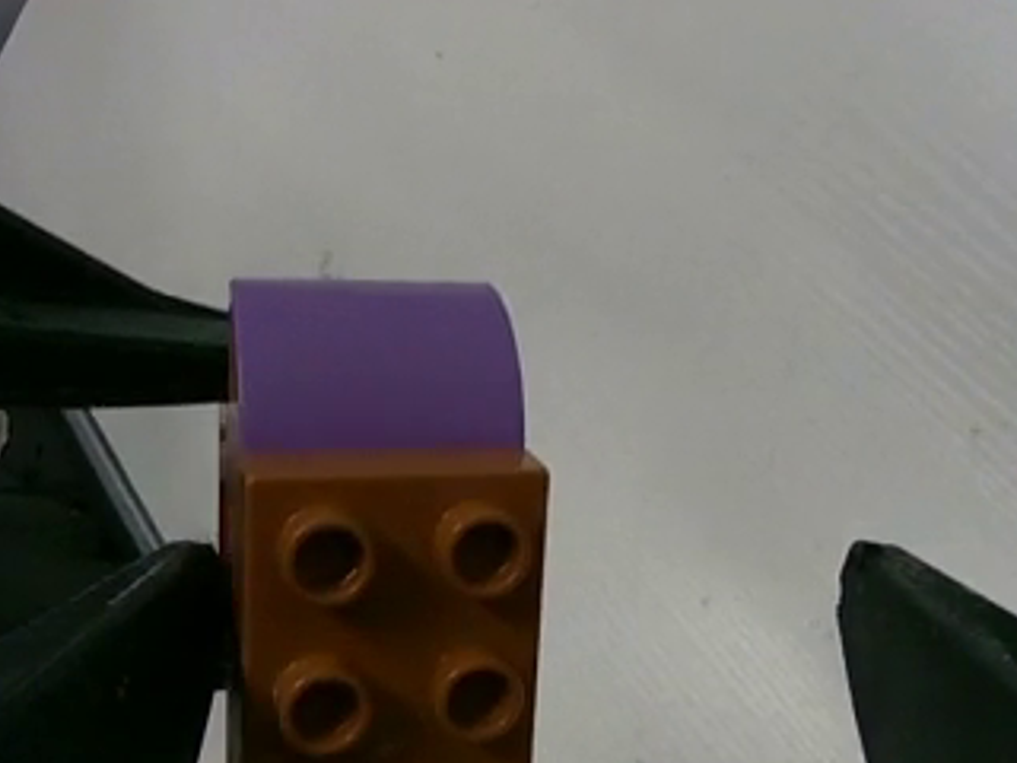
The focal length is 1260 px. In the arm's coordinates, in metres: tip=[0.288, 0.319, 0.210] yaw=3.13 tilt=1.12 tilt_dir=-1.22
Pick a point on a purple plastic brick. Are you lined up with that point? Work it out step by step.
Purple plastic brick: pixel (341, 364)
Going straight down, the gripper lands at: (526, 567)
Offset right in the picture ≈ -0.006 m
Offset up in the picture ≈ 0.022 m
Picture right, in the arm's axes = (cos(yaw), sin(yaw)) = (cos(3.13), sin(3.13)) = (-1.000, 0.012)
Picture up, in the arm's axes = (-sin(yaw), cos(yaw)) = (-0.012, -1.000)
Move = offset right · picture right + offset up · picture up = -0.006 · (-1.000, 0.012) + 0.022 · (-0.012, -1.000) = (0.006, -0.022) m
Target = tip + move = (0.288, 0.319) + (0.006, -0.022) = (0.294, 0.297) m
Length of the move = √(0.006² + (-0.022)²) = 0.023 m
Lined up (within 0.02 m)? 0.023 ≥ 0.02, so no
